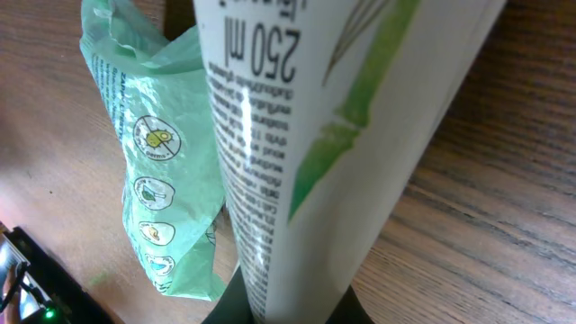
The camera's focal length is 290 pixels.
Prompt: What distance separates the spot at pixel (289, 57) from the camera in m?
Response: 0.039 metres.

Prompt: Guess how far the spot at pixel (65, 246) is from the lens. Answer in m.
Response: 0.351 metres.

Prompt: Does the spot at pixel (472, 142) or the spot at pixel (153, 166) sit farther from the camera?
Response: The spot at pixel (153, 166).

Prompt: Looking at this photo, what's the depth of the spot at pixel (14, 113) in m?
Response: 0.271 metres.

